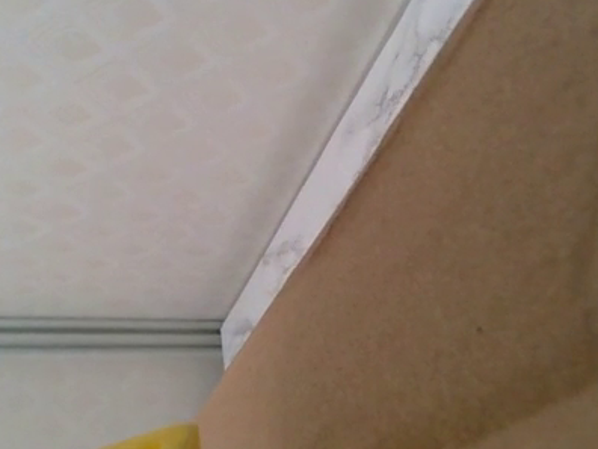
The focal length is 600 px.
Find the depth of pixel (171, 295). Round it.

0.70 metres.

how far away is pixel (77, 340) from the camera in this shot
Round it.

0.71 metres.

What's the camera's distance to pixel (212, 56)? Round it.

0.41 metres.

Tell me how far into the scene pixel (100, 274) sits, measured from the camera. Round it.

0.63 metres.

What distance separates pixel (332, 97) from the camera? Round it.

0.46 metres.

